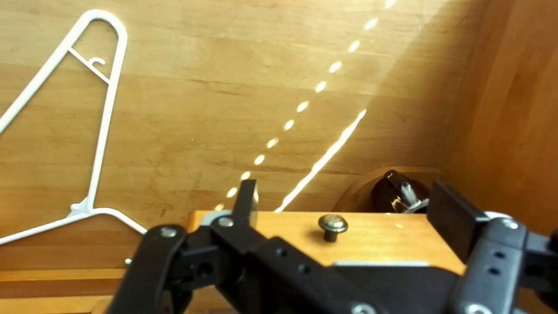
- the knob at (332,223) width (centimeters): 1.7
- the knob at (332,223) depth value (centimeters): 22.9
